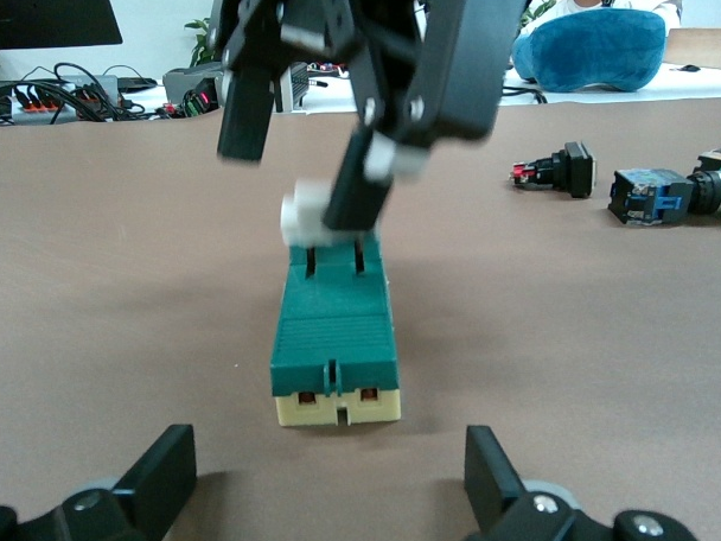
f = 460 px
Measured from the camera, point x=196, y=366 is 8 in away.
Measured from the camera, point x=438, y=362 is 8 in away.
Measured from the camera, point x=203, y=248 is 12 in away.
